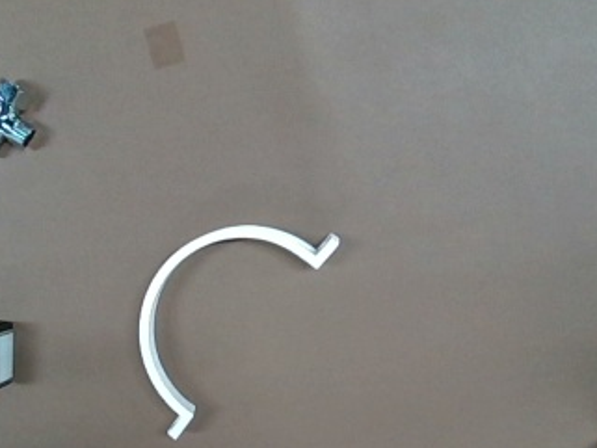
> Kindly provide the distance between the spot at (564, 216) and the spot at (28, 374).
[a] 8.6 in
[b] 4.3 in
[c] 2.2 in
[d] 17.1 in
d
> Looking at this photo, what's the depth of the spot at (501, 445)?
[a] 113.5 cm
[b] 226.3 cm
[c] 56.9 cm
c
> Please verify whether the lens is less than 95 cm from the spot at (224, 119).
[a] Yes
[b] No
a
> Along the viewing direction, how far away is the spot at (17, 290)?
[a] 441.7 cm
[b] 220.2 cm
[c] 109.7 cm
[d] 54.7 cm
d
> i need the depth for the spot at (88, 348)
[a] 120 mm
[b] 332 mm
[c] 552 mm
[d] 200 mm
c
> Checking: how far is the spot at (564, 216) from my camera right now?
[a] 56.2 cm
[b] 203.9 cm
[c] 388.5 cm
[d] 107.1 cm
a
